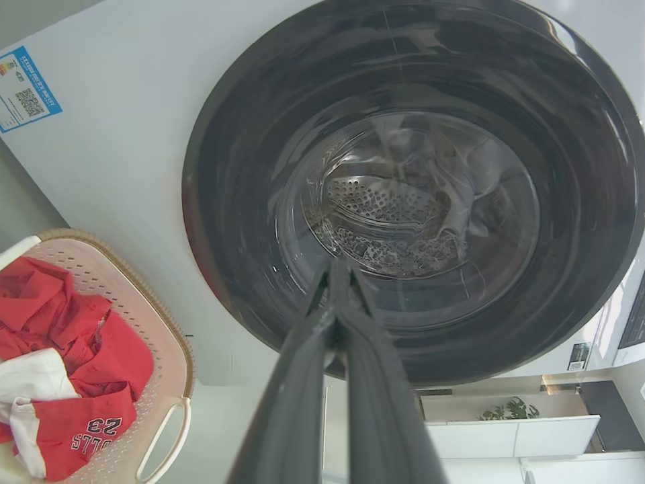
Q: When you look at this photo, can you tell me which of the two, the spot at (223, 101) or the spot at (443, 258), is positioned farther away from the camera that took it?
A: The spot at (443, 258).
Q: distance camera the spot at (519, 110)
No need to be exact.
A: 0.27 m.
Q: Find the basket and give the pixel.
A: (170, 349)
